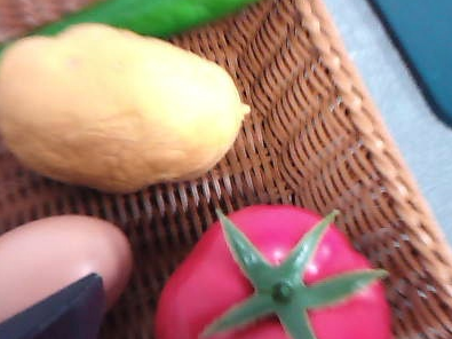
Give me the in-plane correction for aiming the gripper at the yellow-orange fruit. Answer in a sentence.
Go 0.07 metres left and 0.02 metres up.
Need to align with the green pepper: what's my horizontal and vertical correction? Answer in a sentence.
That's 0.07 metres left and 0.06 metres up.
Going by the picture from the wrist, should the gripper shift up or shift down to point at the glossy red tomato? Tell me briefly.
Down, as the camera sees it.
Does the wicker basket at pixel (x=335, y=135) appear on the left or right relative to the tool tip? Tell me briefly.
Should be right.
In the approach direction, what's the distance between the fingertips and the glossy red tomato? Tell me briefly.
0.02 metres or so.
